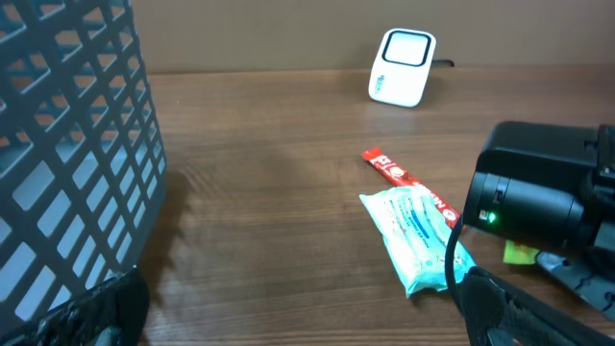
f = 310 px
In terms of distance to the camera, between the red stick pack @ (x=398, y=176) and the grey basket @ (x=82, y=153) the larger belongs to the red stick pack.
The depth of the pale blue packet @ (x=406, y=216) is thirty-three centimetres.
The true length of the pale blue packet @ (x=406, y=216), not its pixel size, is eleven centimetres.
